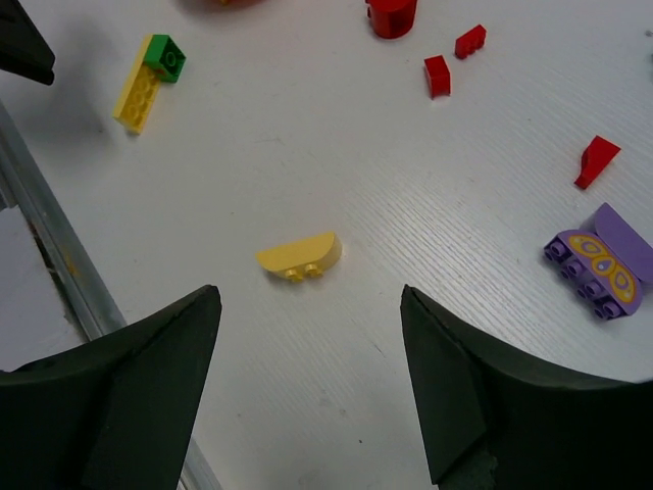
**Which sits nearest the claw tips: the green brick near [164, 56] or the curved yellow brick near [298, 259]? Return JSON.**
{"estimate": "curved yellow brick"}

